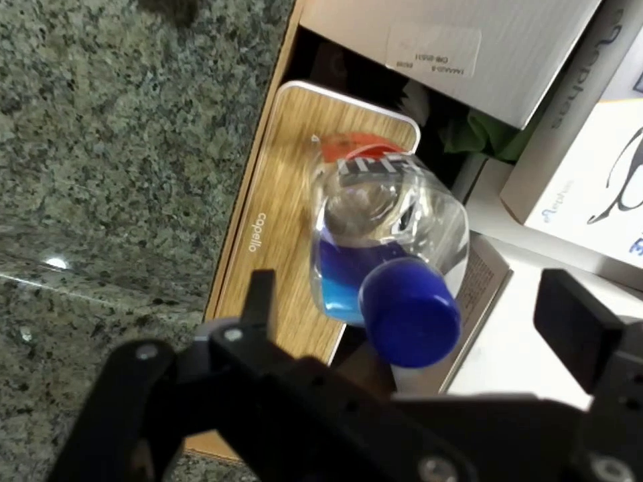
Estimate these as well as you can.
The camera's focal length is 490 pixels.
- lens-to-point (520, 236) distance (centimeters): 33
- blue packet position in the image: can't see any blue packet
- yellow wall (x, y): not in the image
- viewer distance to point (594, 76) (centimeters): 26
